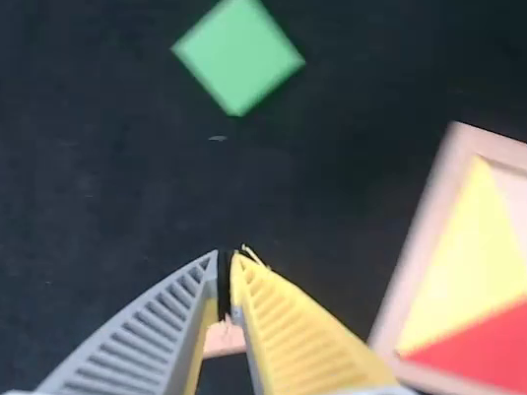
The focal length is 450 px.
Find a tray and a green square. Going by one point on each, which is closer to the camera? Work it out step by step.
Tray: pixel (435, 223), depth ≈ 19.5 cm
Green square: pixel (237, 53), depth ≈ 17.4 cm
Comparison: 17.4 < 19.5
Closer: green square
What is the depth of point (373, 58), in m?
0.181
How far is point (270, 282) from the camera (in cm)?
11.8
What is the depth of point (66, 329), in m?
0.205
